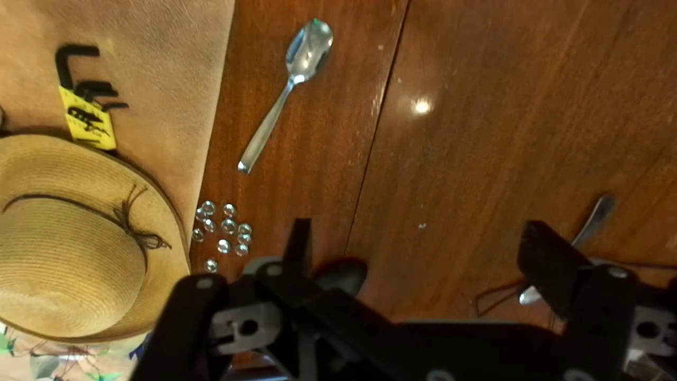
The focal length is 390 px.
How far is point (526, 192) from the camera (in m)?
0.466
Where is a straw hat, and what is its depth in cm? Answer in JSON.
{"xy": [68, 254], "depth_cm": 42.8}
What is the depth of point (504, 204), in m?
0.478
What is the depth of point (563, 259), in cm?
12.9
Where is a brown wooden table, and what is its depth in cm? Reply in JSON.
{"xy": [476, 133], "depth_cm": 43.4}
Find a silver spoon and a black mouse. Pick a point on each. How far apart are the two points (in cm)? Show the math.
Silver spoon: at (285, 90), depth: about 42.7 cm
Black mouse: at (344, 274), depth: about 52.8 cm
Difference in the image plane: about 23.4 cm
Depth difference = 52.8 - 42.7 = 10.1 cm
Total distance = sqrt(difference in the image plane^2 + depth difference^2) = sqrt(23.4^2 + 10.1^2) = 25.5 cm
